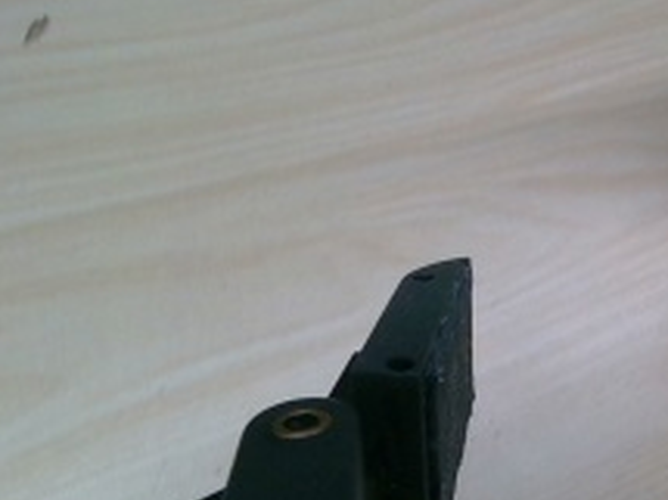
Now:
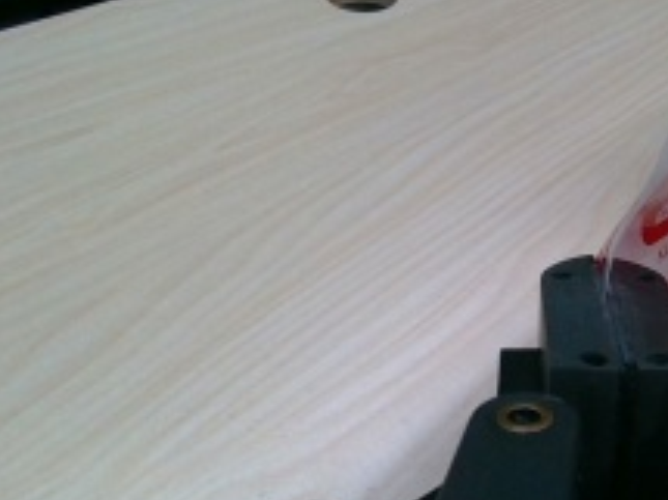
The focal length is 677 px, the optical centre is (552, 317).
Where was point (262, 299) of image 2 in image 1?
[656, 13]
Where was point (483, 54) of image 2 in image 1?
out of view
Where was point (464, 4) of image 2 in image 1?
out of view
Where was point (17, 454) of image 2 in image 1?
[433, 59]
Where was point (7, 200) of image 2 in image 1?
out of view
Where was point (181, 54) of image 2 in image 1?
out of view
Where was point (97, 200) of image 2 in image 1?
out of view
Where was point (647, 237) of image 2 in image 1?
moved
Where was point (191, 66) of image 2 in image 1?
out of view
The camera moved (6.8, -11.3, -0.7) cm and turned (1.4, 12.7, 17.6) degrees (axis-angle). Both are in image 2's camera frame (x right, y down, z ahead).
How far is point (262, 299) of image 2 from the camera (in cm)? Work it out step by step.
In image 1: (656, 13)
Lens distortion: small
Corrected for the turn = (656, 13) rotated by (-1.4, -12.7, -17.6) degrees = (413, 37)
Parallax in y = 37 − 299 = -262 px
Pixels from centre = 37 − 317 = -280 px
Depth = (focal length × move down − pixels from centre × move ahead) ÷ parallax = (677 × (-11.3) − (-280) × (-0.7)) ÷ (-262) = (-7650.1 − 196) ÷ (-262) = -7846.1 ÷ (-262) = 29.9 cm
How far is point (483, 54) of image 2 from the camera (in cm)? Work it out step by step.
In image 1: out of view, so can't triangulate
Estimated depth ≈ 44.6 cm
